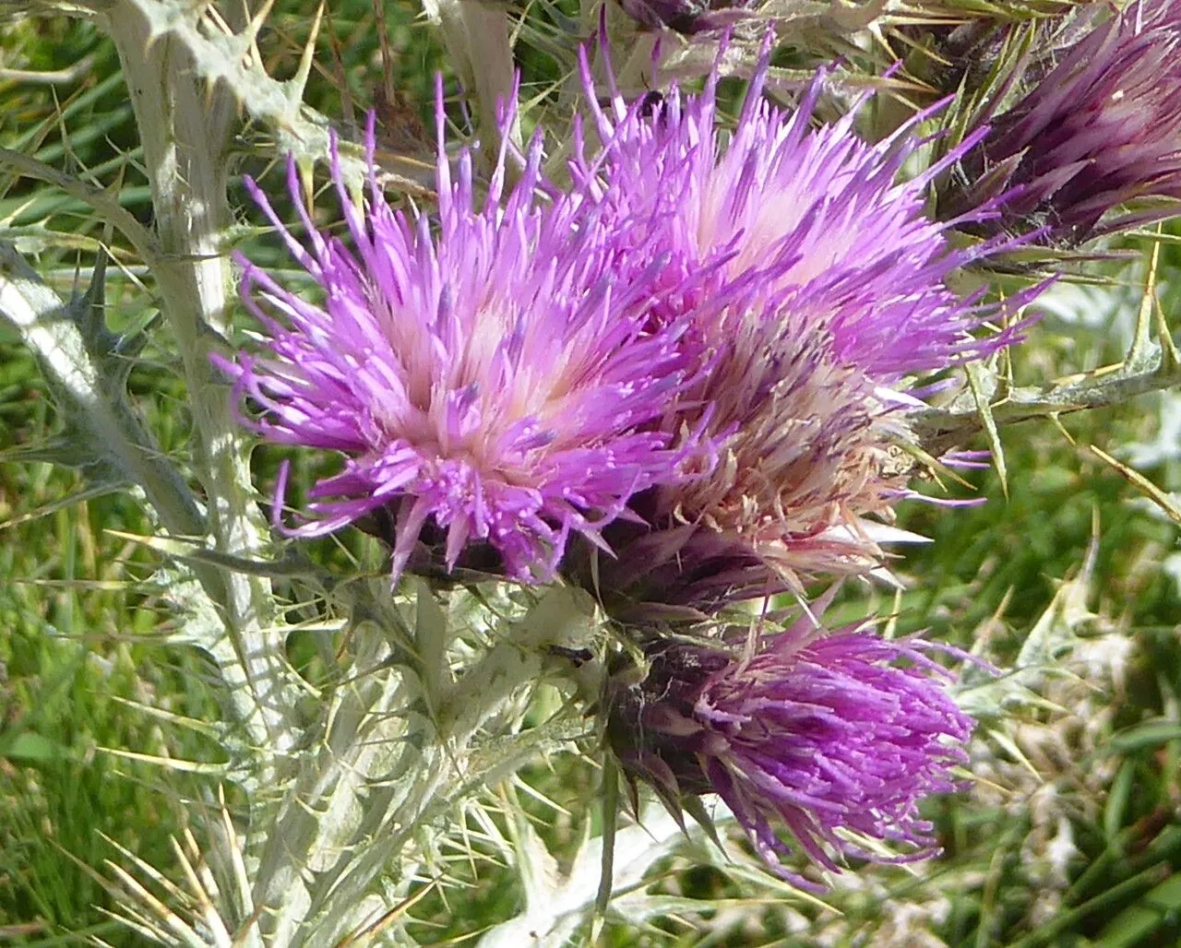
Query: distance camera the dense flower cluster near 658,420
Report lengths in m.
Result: 0.107 metres
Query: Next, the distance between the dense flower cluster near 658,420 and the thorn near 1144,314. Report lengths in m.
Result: 0.044 metres
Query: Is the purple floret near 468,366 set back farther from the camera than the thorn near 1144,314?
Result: No
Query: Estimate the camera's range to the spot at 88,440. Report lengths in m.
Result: 0.131 metres
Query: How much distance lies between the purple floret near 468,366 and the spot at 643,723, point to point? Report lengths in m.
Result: 0.023 metres
